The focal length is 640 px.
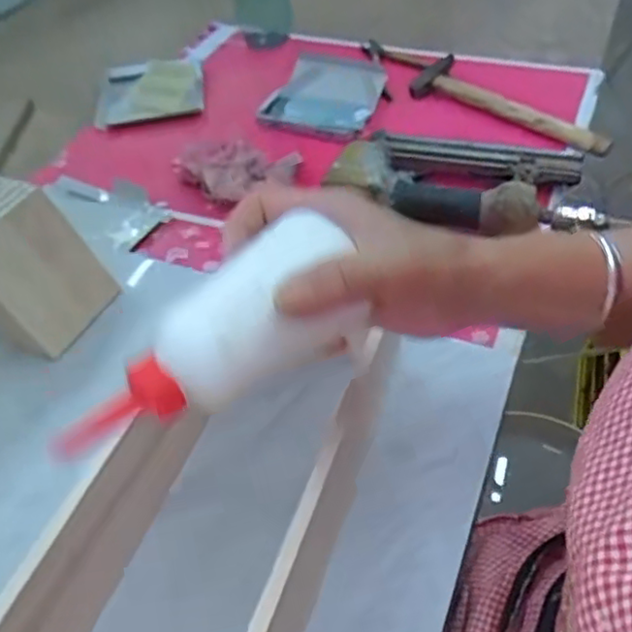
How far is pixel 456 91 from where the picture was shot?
780mm

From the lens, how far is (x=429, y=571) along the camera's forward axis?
0.387 m

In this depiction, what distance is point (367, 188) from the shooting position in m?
0.571

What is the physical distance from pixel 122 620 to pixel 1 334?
10.47 inches

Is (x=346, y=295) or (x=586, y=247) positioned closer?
(x=346, y=295)

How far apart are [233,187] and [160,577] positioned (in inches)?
15.42

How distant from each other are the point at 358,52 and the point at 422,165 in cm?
29.7

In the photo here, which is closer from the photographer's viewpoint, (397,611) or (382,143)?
(397,611)

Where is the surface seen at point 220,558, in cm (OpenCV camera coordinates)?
(-5.9, 15.0, 39.9)

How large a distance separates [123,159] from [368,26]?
0.544 meters

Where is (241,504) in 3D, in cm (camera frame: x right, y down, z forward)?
(-4.9, 12.5, 42.6)

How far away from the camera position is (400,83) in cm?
81.0

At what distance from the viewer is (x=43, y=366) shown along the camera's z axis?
51.0cm

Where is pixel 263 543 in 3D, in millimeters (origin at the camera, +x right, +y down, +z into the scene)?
(-34, 144, 408)

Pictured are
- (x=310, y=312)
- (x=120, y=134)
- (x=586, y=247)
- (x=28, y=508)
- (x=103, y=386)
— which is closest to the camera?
(x=310, y=312)

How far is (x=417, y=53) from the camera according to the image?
2.786 ft

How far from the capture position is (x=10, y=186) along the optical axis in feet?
1.660

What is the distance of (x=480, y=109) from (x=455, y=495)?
1.661 feet

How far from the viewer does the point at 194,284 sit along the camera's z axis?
1.869 ft

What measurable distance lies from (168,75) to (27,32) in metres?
0.265

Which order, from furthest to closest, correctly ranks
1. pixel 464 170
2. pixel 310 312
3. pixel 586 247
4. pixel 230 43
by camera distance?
pixel 230 43 → pixel 464 170 → pixel 586 247 → pixel 310 312

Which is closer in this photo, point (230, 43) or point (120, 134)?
point (120, 134)

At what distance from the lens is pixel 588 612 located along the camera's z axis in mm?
195
